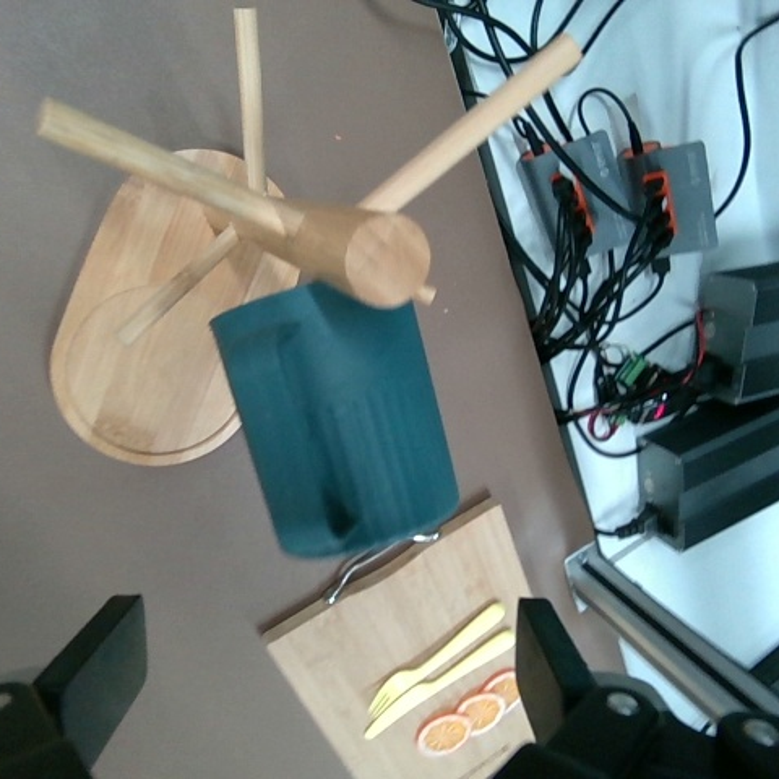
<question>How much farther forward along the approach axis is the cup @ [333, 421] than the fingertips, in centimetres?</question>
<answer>around 5.4 cm</answer>
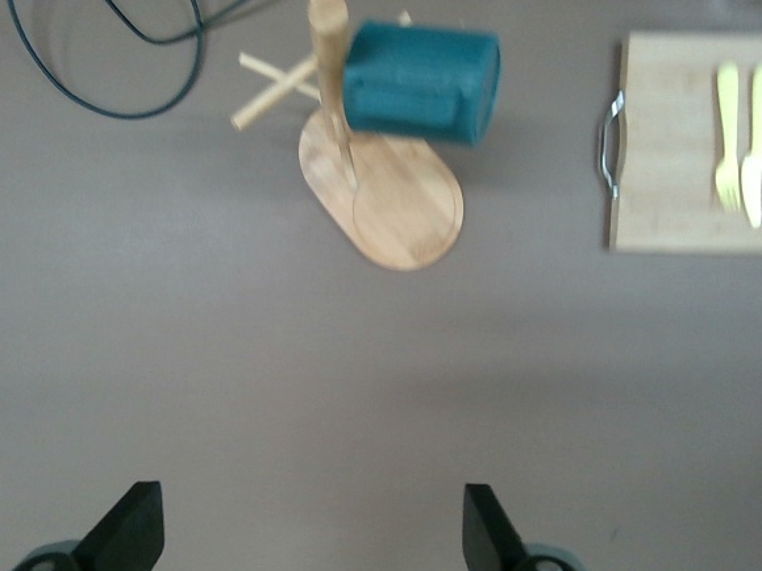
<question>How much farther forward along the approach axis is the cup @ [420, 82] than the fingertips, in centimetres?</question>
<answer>around 19.7 cm</answer>
